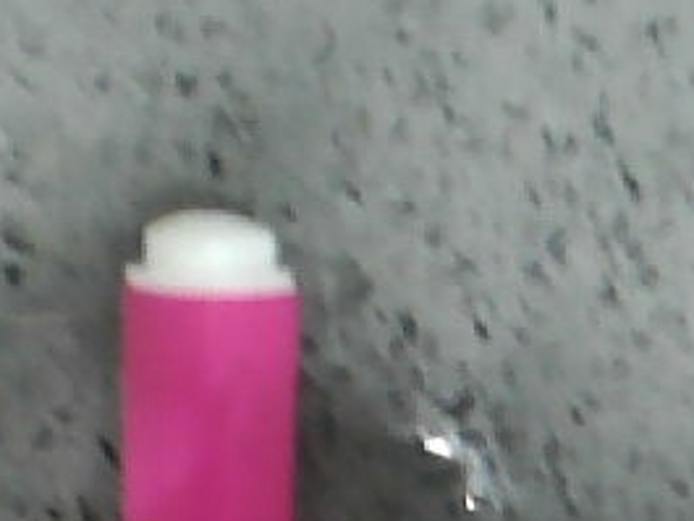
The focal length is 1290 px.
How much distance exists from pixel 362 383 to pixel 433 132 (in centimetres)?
2.5

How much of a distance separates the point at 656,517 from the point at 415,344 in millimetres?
30

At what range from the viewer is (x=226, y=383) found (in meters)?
0.104

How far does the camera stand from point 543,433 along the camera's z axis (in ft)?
0.418

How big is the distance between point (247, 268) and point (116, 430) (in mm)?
26

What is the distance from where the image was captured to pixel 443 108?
125 millimetres

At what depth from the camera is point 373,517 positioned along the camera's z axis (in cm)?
12.5

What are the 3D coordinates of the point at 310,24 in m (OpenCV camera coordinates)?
(-0.004, -0.022, 0.123)

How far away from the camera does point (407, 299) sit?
0.125m

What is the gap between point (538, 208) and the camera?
0.126m

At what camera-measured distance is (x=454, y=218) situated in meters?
0.125

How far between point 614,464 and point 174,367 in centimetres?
4.8

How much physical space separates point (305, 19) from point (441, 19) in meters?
0.013

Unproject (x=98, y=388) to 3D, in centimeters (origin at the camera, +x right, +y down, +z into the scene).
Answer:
(-2.4, 1.2, 12.2)

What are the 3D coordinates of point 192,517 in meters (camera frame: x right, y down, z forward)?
(-0.013, 0.021, 0.105)

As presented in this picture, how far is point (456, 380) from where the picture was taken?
0.413 feet

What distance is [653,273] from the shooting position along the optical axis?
5.04 inches

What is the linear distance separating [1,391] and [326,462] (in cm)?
3.2
